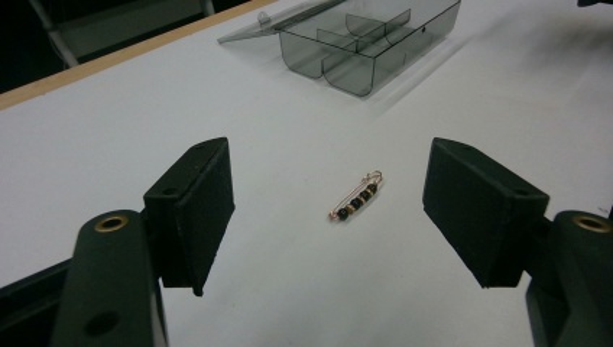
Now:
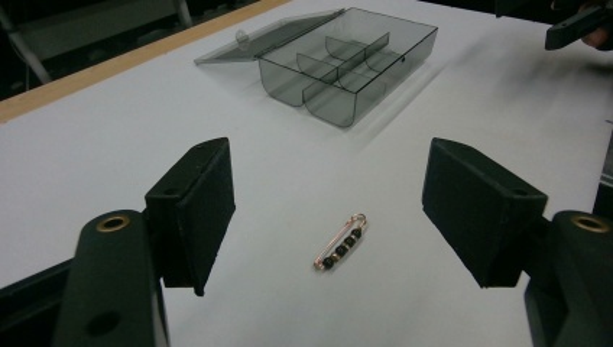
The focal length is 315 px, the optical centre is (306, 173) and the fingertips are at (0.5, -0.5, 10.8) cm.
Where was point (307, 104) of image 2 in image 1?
[326, 75]
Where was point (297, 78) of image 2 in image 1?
[318, 54]
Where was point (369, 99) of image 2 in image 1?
[388, 70]
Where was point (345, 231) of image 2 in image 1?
[360, 187]
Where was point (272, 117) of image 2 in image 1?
[290, 89]
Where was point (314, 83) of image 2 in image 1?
[334, 53]
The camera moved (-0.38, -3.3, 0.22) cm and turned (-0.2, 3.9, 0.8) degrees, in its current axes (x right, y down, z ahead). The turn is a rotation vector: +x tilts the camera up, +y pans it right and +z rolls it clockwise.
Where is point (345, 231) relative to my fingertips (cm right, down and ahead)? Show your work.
Same point in image 1: (360, 187)
Lens distortion: small
With the camera's turn undone = (360, 187) rotated by (0.2, -3.9, -0.8) degrees = (338, 185)
Shift in y = 185 - 231 = -46 px
Pixels from centre = 185 - 173 = 12 px
Depth = (focal length * move down - pixels from centre * move ahead) / shift = (315 * (-3.3) - 12 * 0.22) / (-46) = (-1039.5 - 2.64) / (-46) = -1042.14 / (-46) = 22.7 cm
Right of the camera = (x - centre x) * depth / focal length = (345 - 306) * 22.7 / 315 = 2.8 cm
Down from the camera = (y - centre y) * depth / focal length = (231 - 173) * 22.7 / 315 = 4.2 cm
Offset = (right, down, depth) - fingertips = (2.8, 4.2, 22.7) - (0.5, -0.5, 10.8) = (2.3, 4.7, 11.9) cm
Would closing now pinch that exact spot? no
